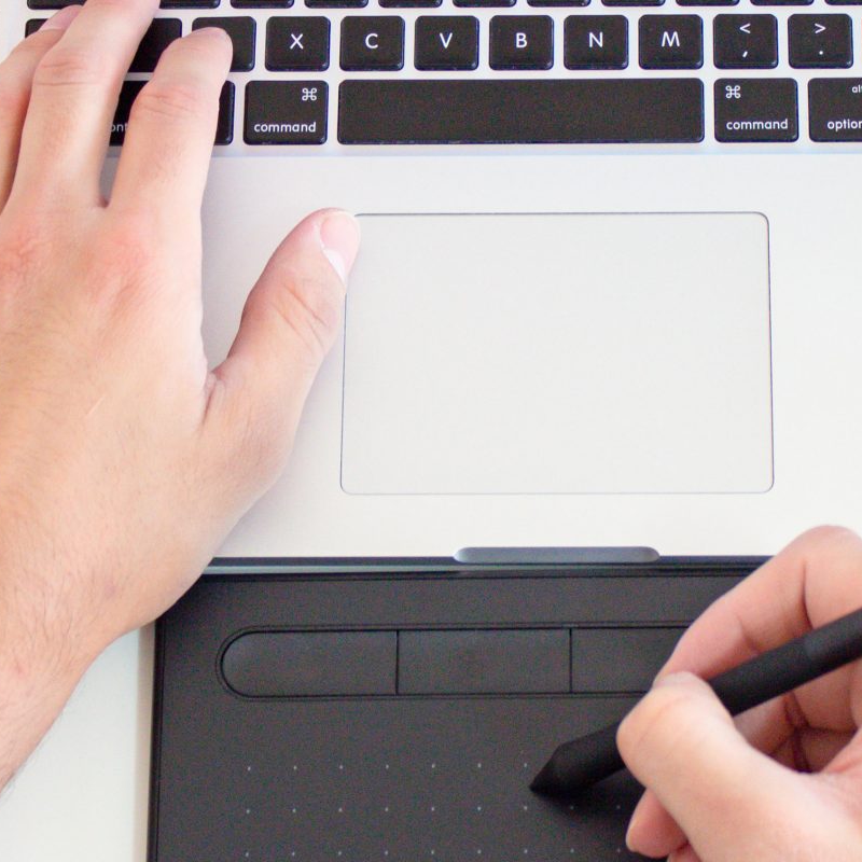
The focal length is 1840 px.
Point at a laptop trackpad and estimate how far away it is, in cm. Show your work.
Position in the image: (558, 358)
Edge pixels: (344, 363), (763, 351)
Size in pixels = sqrt((763 - 344)^2 + (363 - 351)^2) = 419 px
True size: about 11.3 cm
Distance = focal length * true size / size in pixels = 1840 * 11.3 / 419 = 49.6 cm
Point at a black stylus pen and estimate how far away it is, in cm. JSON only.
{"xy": [793, 664], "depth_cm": 38.0}
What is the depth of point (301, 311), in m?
0.48
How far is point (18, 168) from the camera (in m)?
0.50
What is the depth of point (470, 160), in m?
0.51
